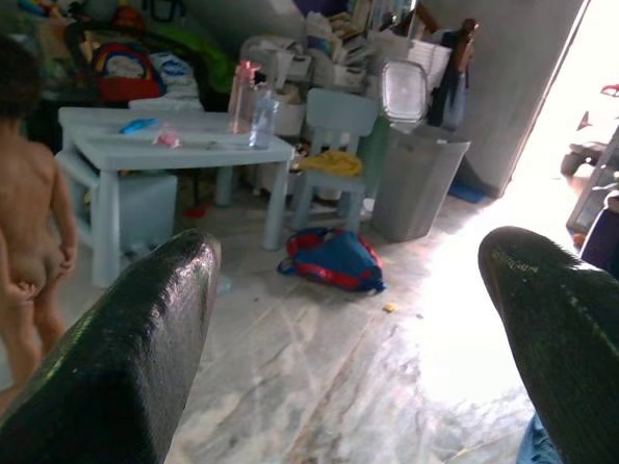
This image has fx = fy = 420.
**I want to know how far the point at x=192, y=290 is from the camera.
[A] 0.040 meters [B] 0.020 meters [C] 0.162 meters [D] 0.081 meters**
[D] 0.081 meters

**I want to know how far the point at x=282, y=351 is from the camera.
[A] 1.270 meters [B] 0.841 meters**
[A] 1.270 meters

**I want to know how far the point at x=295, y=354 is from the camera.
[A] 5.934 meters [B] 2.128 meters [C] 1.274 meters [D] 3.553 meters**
[C] 1.274 meters

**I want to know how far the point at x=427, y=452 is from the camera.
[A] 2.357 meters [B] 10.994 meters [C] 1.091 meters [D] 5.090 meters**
[C] 1.091 meters

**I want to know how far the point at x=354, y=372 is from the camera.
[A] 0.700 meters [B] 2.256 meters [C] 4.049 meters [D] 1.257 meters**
[D] 1.257 meters

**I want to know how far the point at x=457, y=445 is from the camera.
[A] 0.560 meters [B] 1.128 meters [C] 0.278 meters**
[B] 1.128 meters

